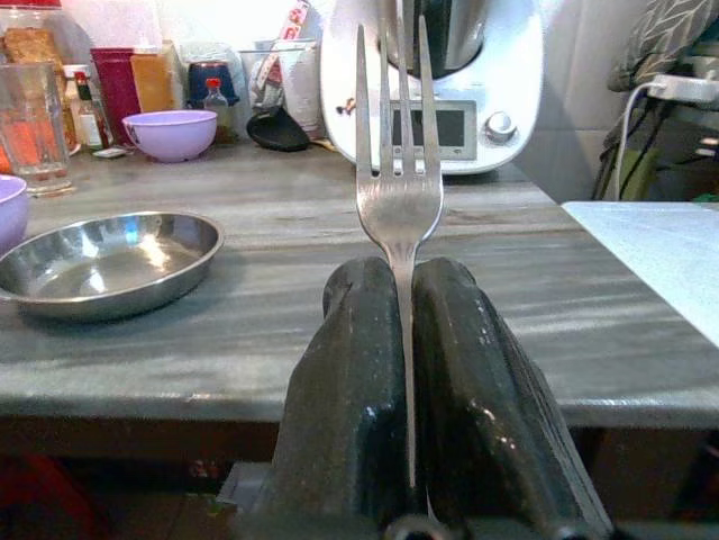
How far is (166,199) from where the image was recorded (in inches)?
21.16

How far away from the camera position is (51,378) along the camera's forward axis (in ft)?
0.829

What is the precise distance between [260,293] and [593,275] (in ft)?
0.850

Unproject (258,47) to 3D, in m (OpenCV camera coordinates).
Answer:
(-0.173, -0.376, 0.793)

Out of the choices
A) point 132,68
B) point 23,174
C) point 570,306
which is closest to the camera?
point 570,306

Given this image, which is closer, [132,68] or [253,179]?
[253,179]

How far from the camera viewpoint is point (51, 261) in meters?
0.348

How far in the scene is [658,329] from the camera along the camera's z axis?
0.289 meters

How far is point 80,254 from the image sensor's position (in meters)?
0.364

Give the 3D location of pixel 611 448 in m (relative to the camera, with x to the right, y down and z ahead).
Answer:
(0.139, 0.101, 0.248)

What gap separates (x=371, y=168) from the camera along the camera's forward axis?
0.135 m

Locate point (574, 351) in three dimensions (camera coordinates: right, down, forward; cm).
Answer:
(12.8, 5.2, 26.9)

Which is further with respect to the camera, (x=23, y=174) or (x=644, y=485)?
(x=23, y=174)

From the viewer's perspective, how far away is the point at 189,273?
0.313 m

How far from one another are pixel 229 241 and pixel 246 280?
81 millimetres

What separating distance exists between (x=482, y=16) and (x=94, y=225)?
52.8 cm

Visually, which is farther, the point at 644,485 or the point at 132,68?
the point at 132,68

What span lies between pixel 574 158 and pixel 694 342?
0.694m

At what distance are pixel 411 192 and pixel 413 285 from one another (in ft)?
0.126

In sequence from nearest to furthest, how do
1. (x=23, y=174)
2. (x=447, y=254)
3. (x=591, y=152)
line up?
(x=447, y=254) → (x=23, y=174) → (x=591, y=152)

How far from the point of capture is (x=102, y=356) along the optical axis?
26.9 centimetres

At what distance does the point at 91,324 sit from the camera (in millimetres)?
296

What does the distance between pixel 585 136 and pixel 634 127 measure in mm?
159
